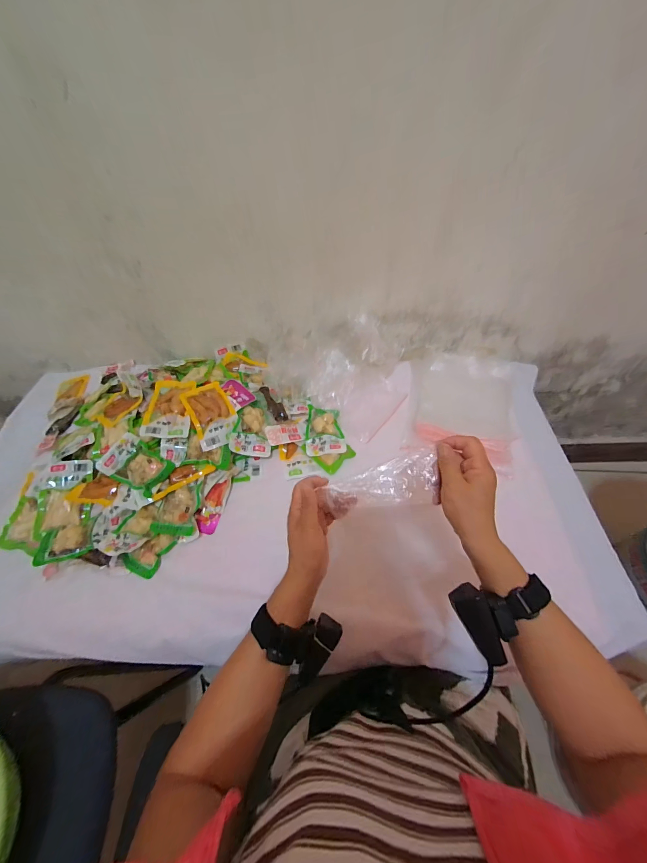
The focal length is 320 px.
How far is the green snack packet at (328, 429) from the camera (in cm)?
65.3
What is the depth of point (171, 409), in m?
0.601
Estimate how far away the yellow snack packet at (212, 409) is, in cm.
61.4
